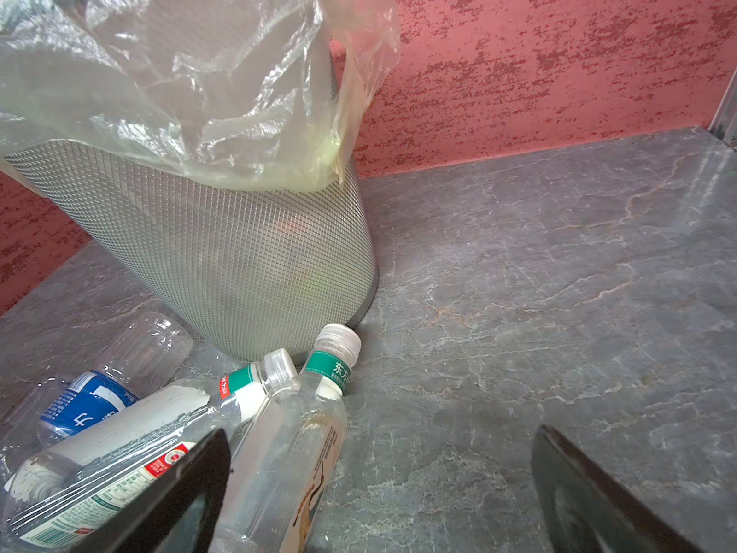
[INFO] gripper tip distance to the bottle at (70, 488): 27.1 cm
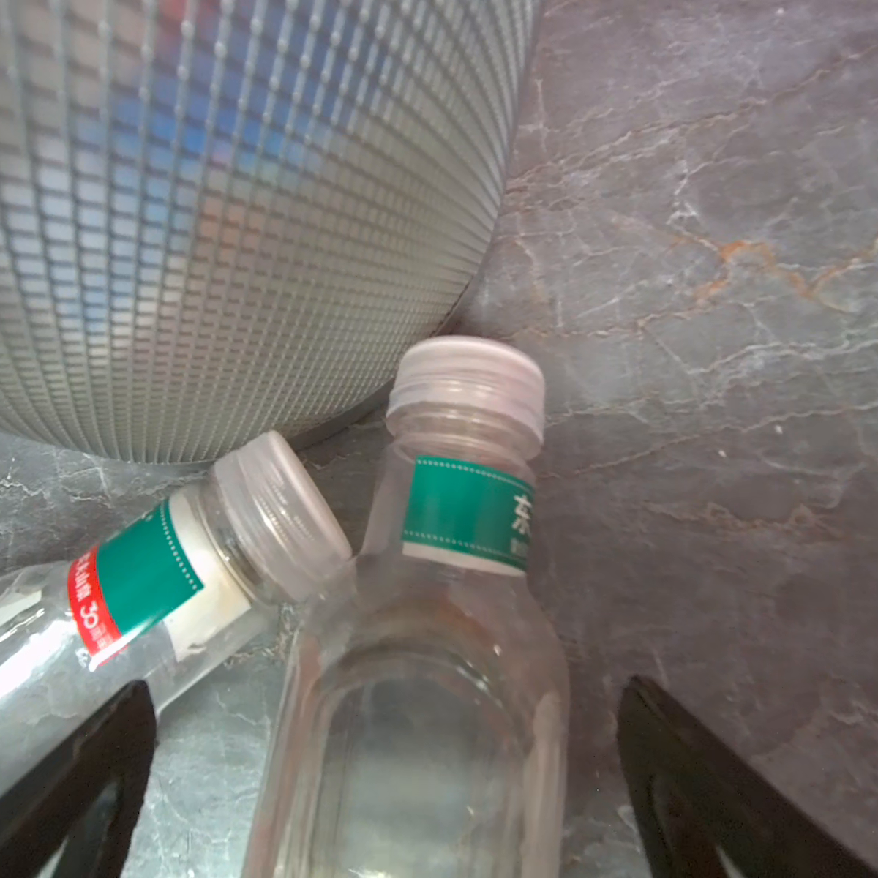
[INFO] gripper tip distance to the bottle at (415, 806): 2.0 cm
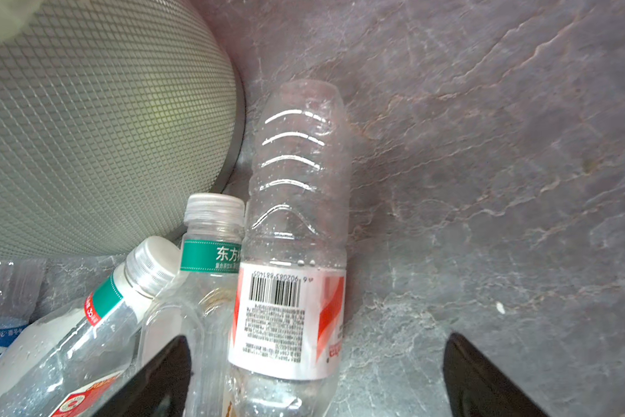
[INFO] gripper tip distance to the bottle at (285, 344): 6.3 cm
